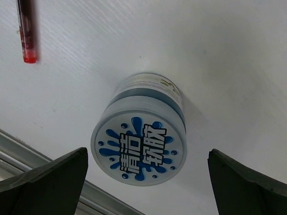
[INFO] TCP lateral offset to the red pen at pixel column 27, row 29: left 9.5cm
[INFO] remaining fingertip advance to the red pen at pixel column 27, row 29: 8.0cm
